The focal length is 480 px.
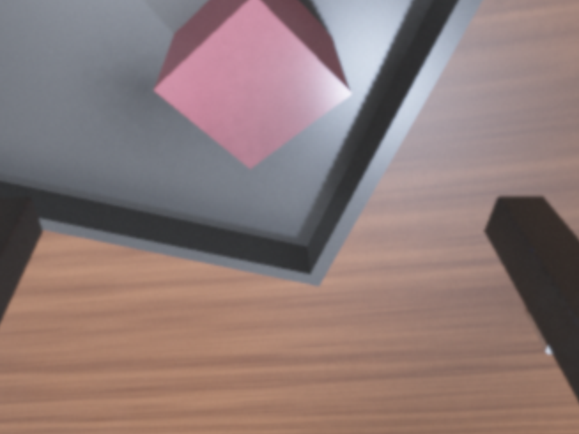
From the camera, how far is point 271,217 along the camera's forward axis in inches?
7.14

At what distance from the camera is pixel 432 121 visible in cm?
15.8

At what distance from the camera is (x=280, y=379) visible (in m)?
0.268

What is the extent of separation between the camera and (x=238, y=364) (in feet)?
0.841

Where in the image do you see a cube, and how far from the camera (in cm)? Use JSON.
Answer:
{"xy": [252, 66], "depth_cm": 10.2}

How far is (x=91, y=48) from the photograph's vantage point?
0.422 feet

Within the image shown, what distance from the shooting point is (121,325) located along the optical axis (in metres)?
0.230
